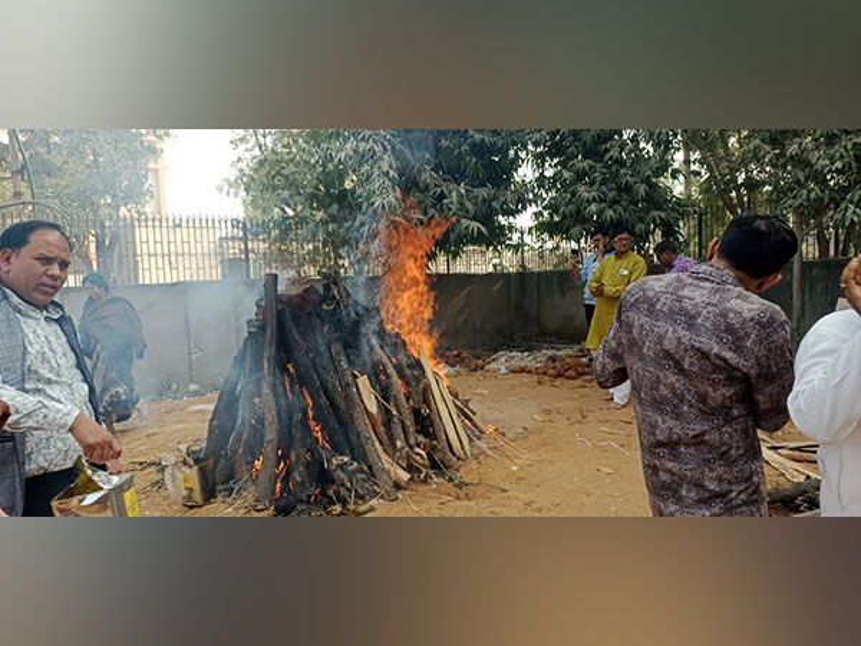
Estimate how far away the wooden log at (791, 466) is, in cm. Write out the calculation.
Opposite edges: (761, 445), (817, 479)
Physical size ≈ 29.4 cm
Apparent size = √((817 - 761)² + (479 - 445)²) = 66 px
Focal length ≈ 580 px
Distance = focal length · physical size / apparent size = 580 · 29.4 / 66 = 258.4 cm
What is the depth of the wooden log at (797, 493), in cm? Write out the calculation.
Opposite edges: (767, 503), (819, 492)
Physical size ≈ 22.8 cm
Apparent size = √((819 - 767)² + (503 - 492)²) = 53 px
Distance = focal length · physical size / apparent size = 580 · 22.8 / 53 = 249.5 cm
